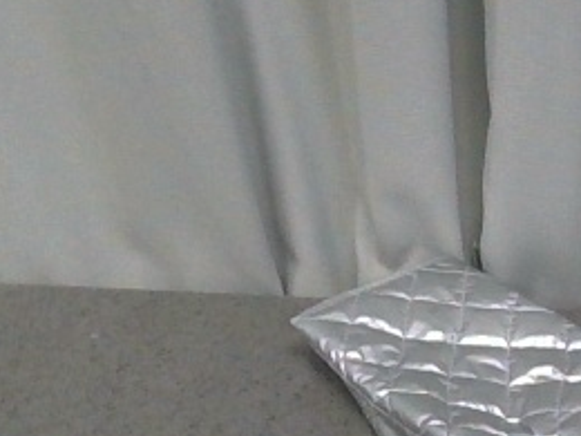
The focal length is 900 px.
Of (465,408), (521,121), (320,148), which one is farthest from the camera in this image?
(320,148)

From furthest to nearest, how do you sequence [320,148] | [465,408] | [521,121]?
1. [320,148]
2. [521,121]
3. [465,408]

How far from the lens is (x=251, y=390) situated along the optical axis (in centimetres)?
59.5

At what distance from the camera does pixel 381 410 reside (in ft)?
1.721

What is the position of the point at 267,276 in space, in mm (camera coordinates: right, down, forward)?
(-17, 46, 703)

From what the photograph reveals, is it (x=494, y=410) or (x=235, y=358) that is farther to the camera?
(x=235, y=358)

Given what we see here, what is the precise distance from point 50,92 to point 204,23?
0.417 feet

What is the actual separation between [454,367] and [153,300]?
26.1 centimetres

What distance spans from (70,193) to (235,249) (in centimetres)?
13.0

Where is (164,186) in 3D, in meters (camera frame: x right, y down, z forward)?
(-0.092, -0.021, 0.687)

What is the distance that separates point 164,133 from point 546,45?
0.273 m

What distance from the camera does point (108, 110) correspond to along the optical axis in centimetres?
66.7

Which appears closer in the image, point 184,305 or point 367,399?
point 367,399

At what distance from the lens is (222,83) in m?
0.641

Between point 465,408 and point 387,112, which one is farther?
point 387,112

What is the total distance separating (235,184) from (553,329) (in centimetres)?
25.3

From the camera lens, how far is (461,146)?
0.644 m

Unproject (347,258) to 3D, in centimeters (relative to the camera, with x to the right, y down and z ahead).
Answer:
(4.5, 3.2, 70.1)

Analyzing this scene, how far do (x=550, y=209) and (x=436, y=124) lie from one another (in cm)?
10.3

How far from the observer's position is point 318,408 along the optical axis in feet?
1.883

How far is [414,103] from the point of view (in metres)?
0.618

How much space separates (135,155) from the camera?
2.231ft

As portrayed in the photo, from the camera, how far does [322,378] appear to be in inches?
23.71
